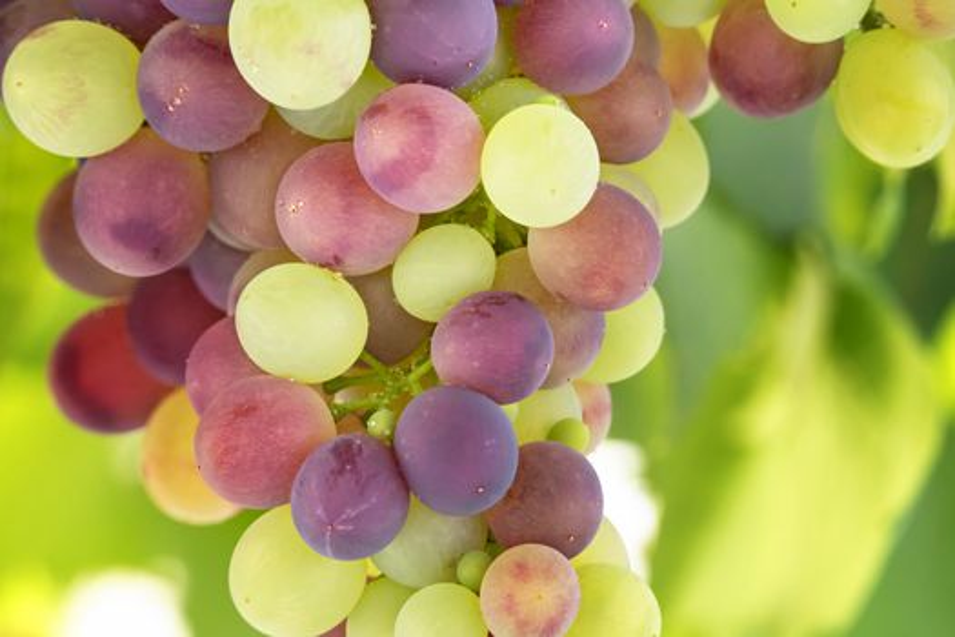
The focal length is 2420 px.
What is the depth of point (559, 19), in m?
0.284
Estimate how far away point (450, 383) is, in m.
0.275
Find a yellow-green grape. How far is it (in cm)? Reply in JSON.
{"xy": [301, 323], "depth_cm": 27.8}
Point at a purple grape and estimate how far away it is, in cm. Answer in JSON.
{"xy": [142, 206], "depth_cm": 30.0}
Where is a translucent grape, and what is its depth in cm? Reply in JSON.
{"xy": [261, 439], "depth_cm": 27.8}
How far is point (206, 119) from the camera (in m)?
0.289
